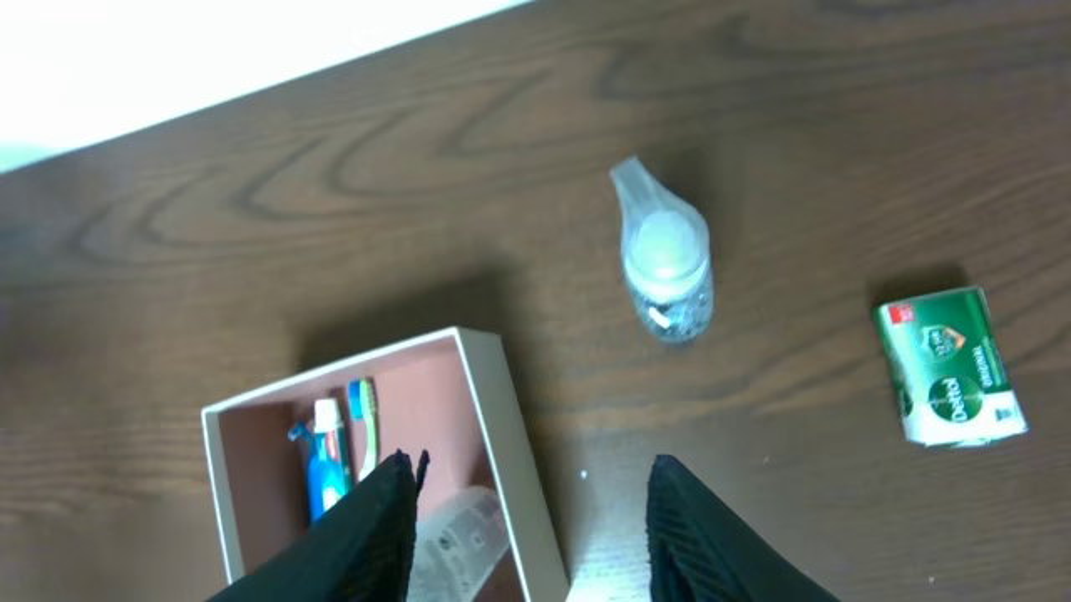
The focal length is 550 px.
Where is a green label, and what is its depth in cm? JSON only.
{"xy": [954, 392], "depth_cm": 31.3}
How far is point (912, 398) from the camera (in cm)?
32.3
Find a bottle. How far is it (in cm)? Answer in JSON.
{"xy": [663, 226], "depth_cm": 22.9}
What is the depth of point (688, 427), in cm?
37.5
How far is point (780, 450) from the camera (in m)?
0.360
